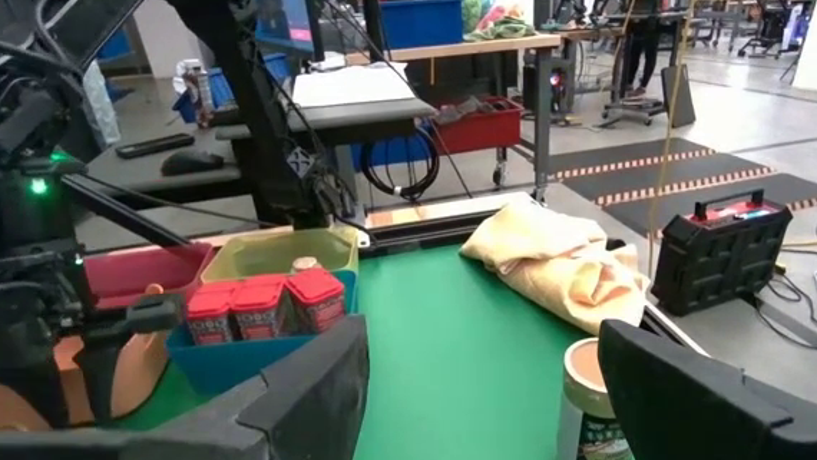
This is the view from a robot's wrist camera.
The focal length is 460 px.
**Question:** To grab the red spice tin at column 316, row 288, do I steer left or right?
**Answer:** Left, no doubt.

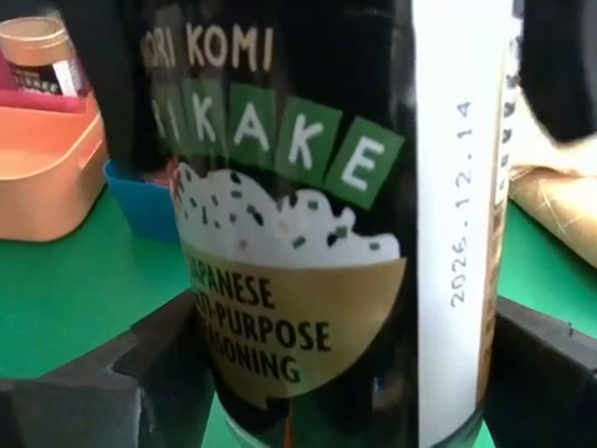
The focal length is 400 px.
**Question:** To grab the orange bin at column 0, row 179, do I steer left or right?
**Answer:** Left, no doubt.

